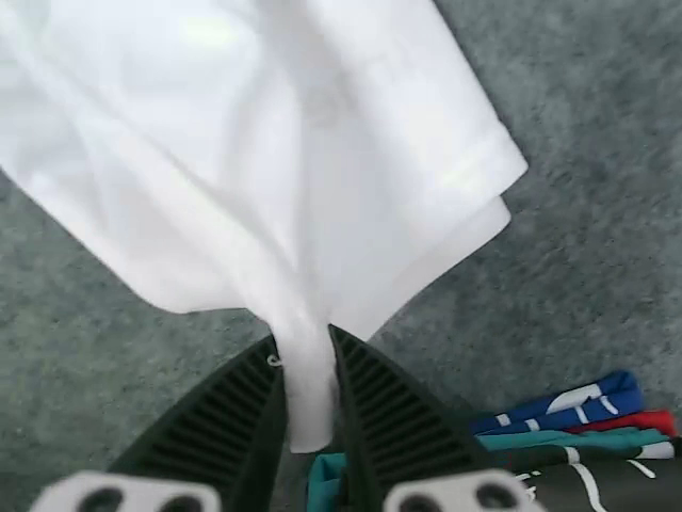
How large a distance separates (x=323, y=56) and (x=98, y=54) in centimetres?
7.1

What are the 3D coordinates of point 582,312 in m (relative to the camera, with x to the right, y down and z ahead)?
(0.108, 0.026, 0.226)

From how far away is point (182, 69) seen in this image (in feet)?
0.499

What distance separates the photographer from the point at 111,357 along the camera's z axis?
0.205 m

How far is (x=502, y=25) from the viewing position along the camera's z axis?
0.584ft

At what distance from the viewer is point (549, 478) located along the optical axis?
0.660 ft

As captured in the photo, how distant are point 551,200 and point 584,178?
16mm

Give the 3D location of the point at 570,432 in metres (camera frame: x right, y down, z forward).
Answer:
(0.103, 0.083, 0.228)

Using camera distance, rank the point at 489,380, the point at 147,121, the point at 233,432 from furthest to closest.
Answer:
1. the point at 489,380
2. the point at 147,121
3. the point at 233,432

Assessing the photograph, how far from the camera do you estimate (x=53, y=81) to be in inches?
5.97

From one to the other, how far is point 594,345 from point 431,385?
0.269ft

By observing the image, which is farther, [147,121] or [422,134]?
[422,134]

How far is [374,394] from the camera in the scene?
10.2 centimetres

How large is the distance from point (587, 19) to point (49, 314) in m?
0.239

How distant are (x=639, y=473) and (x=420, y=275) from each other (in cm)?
12.4

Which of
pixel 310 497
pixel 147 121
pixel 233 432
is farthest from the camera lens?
pixel 310 497

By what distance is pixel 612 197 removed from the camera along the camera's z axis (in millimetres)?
206

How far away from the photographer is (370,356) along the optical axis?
11.5 centimetres

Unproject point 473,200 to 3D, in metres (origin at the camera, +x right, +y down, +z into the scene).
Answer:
(0.047, -0.022, 0.185)

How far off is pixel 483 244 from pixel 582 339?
75 mm

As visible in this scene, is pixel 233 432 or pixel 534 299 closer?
pixel 233 432

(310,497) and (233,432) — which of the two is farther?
(310,497)

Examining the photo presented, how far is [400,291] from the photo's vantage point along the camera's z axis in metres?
0.199
